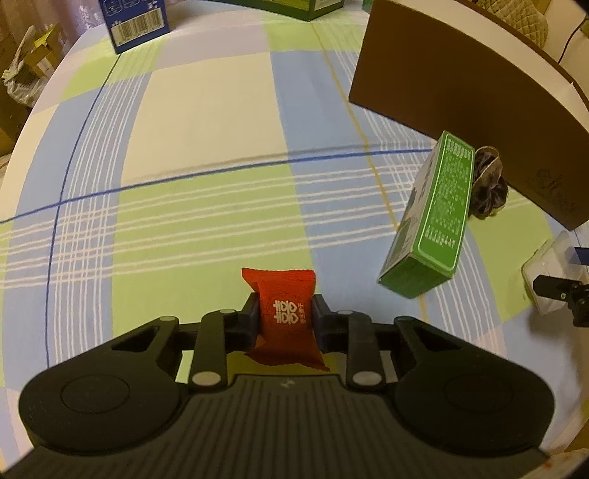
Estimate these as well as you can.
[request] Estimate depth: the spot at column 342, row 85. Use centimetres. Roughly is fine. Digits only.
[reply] 26
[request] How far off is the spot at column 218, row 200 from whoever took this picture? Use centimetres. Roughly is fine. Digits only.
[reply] 20
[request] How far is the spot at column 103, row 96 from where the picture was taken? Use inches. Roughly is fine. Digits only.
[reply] 10
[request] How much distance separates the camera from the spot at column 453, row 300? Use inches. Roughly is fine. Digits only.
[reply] 7
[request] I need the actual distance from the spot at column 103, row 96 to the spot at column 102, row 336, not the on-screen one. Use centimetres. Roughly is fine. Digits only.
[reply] 27
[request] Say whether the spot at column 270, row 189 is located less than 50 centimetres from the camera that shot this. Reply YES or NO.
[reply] YES
